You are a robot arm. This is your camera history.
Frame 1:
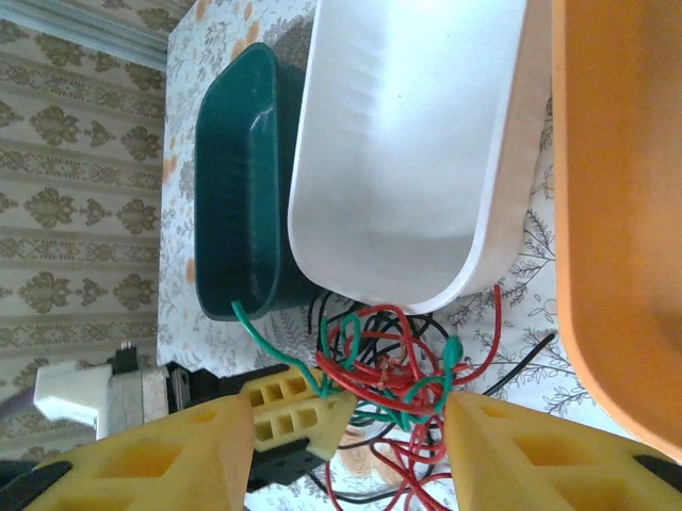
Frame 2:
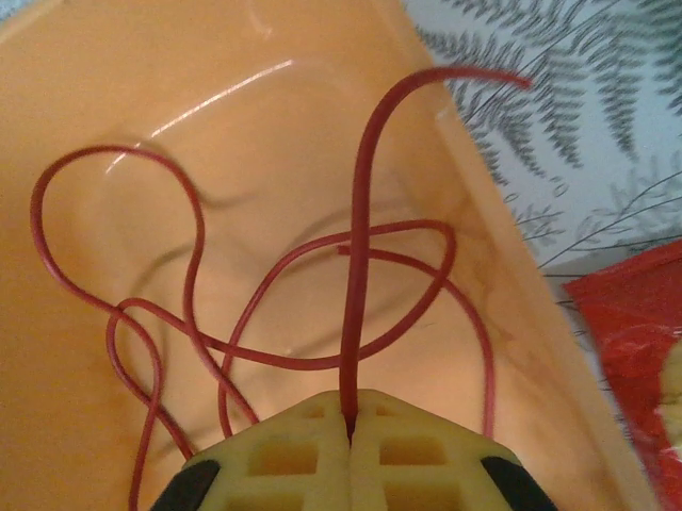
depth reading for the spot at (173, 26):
139 millimetres
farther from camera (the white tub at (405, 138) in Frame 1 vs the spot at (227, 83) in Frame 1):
the spot at (227, 83) in Frame 1
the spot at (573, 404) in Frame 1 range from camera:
218 millimetres
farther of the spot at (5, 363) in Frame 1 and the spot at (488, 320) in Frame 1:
the spot at (5, 363) in Frame 1
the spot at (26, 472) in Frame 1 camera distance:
194 millimetres
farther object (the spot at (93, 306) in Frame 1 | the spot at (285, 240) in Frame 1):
the spot at (93, 306) in Frame 1
